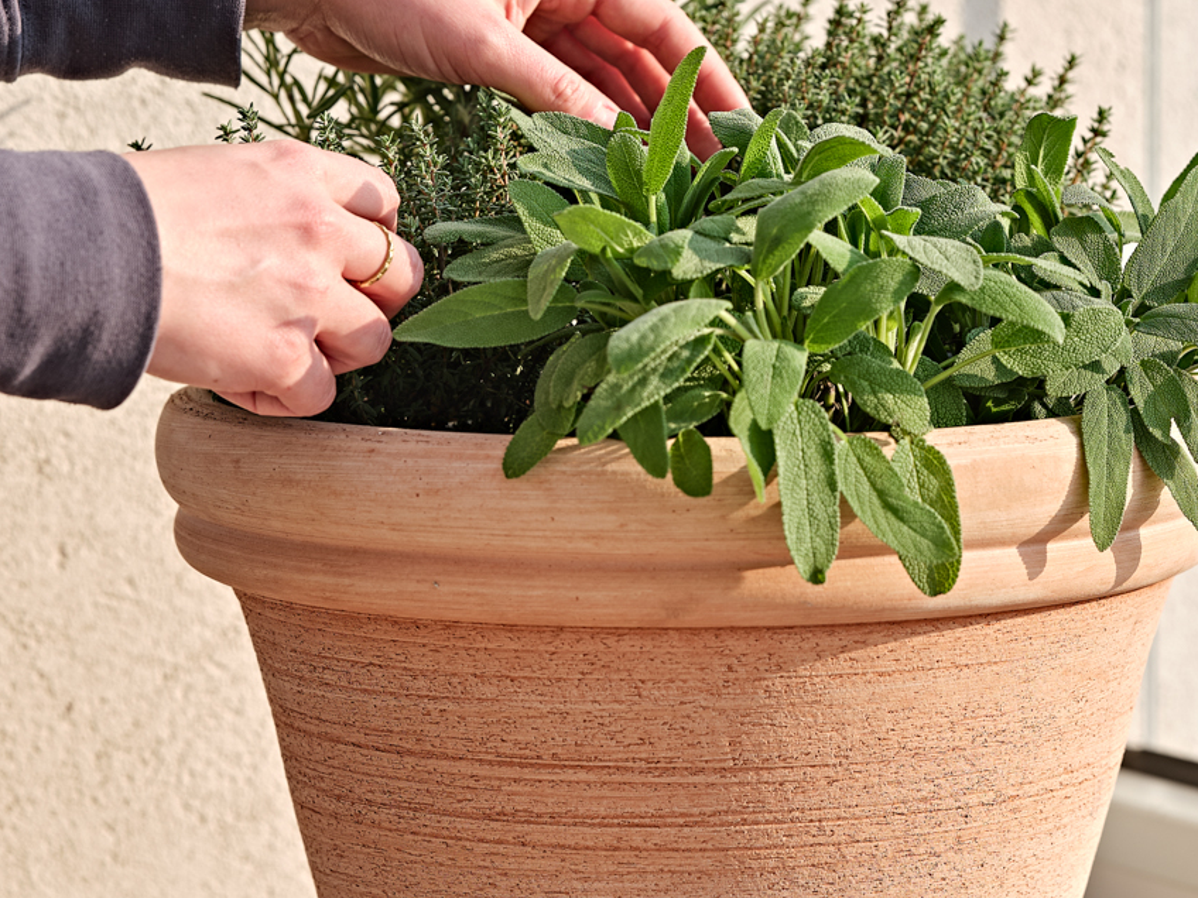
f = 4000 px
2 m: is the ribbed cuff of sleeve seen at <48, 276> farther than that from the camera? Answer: No.
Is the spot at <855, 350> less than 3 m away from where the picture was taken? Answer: Yes.
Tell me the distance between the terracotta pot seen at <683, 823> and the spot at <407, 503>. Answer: 0.14 m.
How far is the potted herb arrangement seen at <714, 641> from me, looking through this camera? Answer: 1.32 m.
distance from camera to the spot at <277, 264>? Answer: 1.30 m.
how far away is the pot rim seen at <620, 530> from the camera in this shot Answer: 1.30 m.
